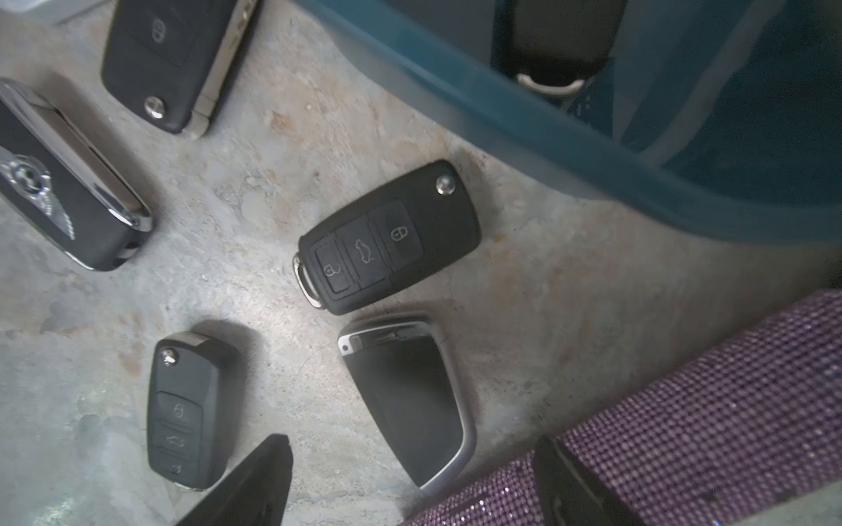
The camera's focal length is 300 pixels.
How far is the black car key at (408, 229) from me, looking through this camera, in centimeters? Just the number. 10.3
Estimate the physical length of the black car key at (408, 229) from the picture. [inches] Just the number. 2.8
